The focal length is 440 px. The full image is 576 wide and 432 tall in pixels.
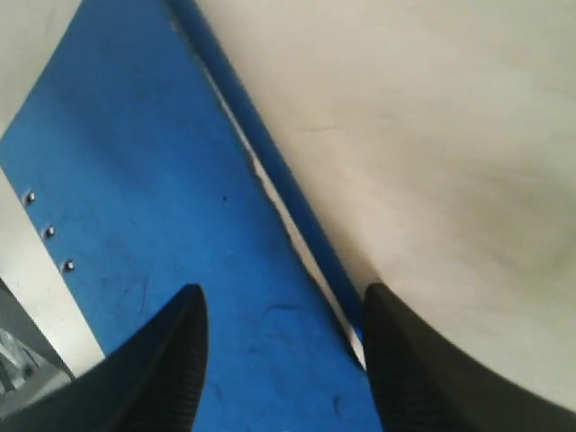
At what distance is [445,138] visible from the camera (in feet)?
0.31

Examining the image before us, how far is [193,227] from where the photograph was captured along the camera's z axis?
153 millimetres

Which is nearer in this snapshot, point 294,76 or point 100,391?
point 100,391

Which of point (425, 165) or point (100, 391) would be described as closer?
point (100, 391)

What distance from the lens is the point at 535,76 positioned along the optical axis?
81mm

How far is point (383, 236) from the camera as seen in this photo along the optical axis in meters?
0.11

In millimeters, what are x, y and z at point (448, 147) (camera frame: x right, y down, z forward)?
(35, -11, 95)

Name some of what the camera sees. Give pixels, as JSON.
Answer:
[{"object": "blue binder", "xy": [136, 180]}]

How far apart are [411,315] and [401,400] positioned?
18 mm

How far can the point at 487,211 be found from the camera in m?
0.09

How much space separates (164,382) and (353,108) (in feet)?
0.24

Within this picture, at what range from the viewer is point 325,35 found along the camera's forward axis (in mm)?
106

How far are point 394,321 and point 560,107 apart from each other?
0.05 m

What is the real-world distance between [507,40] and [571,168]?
0.086ft

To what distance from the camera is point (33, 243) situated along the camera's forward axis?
0.986ft

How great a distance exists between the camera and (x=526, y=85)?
0.08 meters

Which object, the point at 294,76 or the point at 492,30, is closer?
the point at 492,30

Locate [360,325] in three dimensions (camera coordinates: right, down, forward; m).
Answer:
(0.021, 0.037, 0.129)
